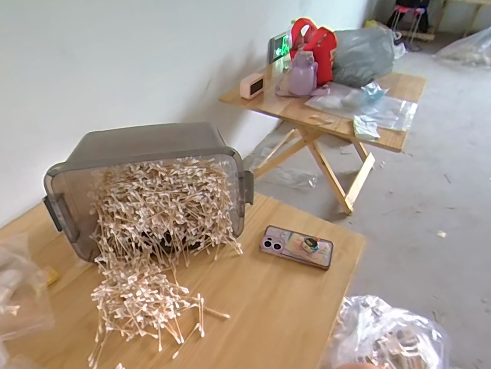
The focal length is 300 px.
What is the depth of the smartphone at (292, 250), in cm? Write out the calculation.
Edge pixels: (262, 237), (332, 255)
Physical size across the view ≈ 16.8 cm
Size in pixels = √((332 − 262)² + (255 − 237)²) = 72 px
Depth = focal length × physical size ÷ size in pixels = 300 × 16.8 ÷ 72 = 70.0 cm
